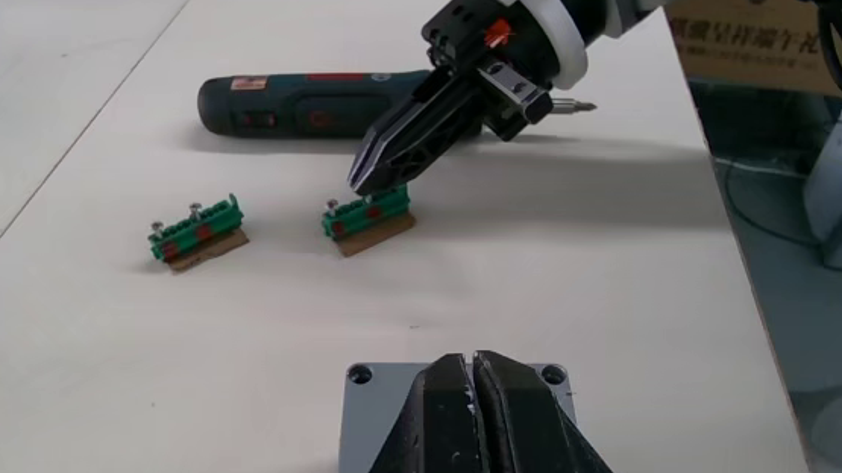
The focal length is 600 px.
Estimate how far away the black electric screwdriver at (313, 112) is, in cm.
33.8
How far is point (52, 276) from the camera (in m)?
0.306
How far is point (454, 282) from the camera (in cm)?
29.5
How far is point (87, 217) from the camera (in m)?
0.334
